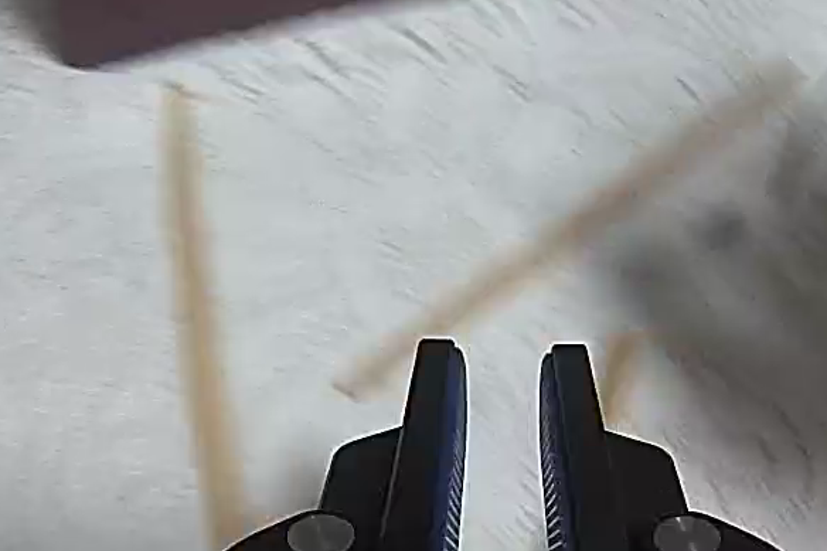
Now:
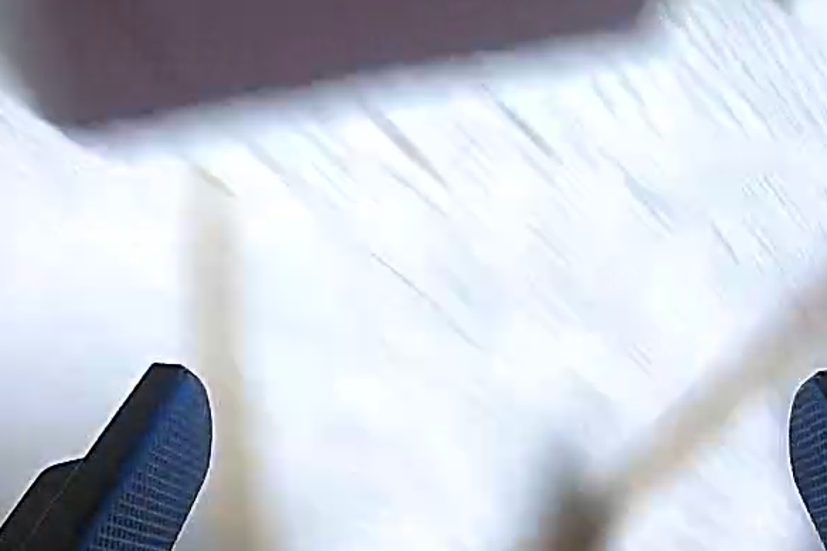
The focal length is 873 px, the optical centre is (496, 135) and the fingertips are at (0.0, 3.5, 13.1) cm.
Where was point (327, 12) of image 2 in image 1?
out of view
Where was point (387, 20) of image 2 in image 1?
out of view
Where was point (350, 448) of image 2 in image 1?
[280, 264]
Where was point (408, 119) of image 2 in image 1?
[326, 40]
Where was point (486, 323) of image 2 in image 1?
[388, 176]
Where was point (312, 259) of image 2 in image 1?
[253, 139]
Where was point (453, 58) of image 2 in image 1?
out of view
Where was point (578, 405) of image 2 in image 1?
[458, 232]
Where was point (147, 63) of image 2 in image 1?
[132, 16]
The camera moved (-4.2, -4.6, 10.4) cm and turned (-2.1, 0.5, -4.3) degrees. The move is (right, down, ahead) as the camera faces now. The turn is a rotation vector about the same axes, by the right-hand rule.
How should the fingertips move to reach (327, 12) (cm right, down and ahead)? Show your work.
Match in image 1: out of view, so can't triangulate
Estimated depth: about 18.1 cm
Right of the camera = (x - centre x) * depth / focal length = (327 - 496) * 18.1 / 873 = -3.5 cm
Down from the camera = (y - centre y) * depth / focal length = (12 - 135) * 18.1 / 873 = -2.6 cm
Offset = (right, down, depth) - fingertips = (-3.5, -2.6, 18.1) - (0.0, 3.5, 13.1) = (-3.5, -6.1, 5.0) cm
Would closing now pinch that exact spot? no
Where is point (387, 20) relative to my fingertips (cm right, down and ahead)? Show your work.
Match in image 1: out of view, so can't triangulate
Estimated depth: about 19.1 cm
Right of the camera = (x - centre x) * depth / focal length = (387 - 496) * 19.1 / 873 = -2.4 cm
Down from the camera = (y - centre y) * depth / focal length = (20 - 135) * 19.1 / 873 = -2.5 cm
Offset = (right, down, depth) - fingertips = (-2.4, -2.5, 19.1) - (0.0, 3.5, 13.1) = (-2.4, -6.0, 6.0) cm
Would closing now pinch that exact spot? no
